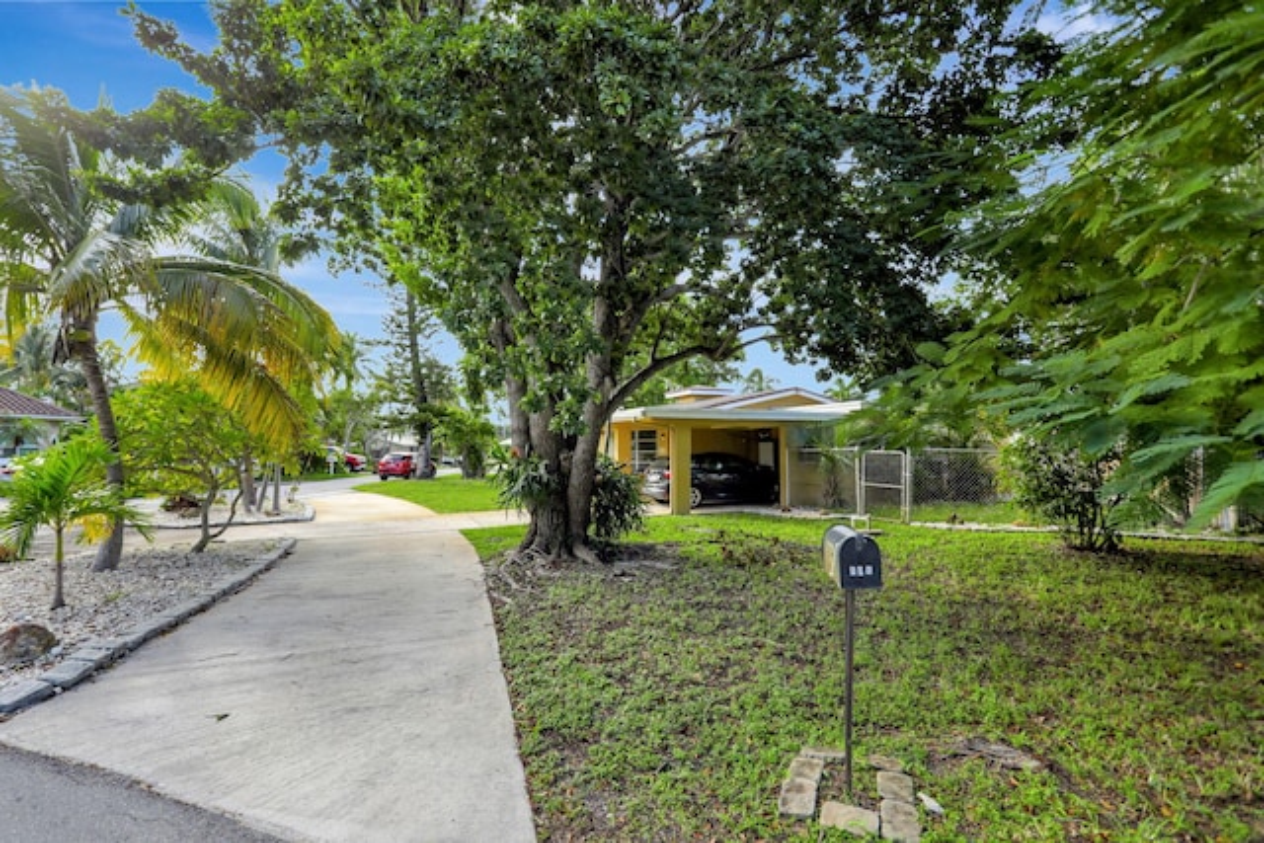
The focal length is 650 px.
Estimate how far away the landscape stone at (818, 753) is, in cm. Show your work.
Edge pixels: (800, 750), (844, 757)
True size ≈ 23.0 cm
Size in pixels = sqrt((844 - 800)^2 + (757 - 750)^2) = 45 px
Distance from the camera = focal length * true size / size in pixels = 650 * 23.0 / 45 = 332.2 cm
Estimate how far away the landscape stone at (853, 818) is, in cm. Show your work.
Edge pixels: (819, 811), (879, 826)
True size ≈ 26.3 cm
Size in pixels = sqrt((879 - 819)^2 + (826 - 811)^2) = 62 px
Distance from the camera = focal length * true size / size in pixels = 650 * 26.3 / 62 = 275.7 cm
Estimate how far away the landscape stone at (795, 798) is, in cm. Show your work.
Edge pixels: (798, 777), (798, 818)
True size ≈ 18.6 cm
Size in pixels = 818 - 777 = 41 px
Distance from the camera = focal length * true size / size in pixels = 650 * 18.6 / 41 = 294.9 cm
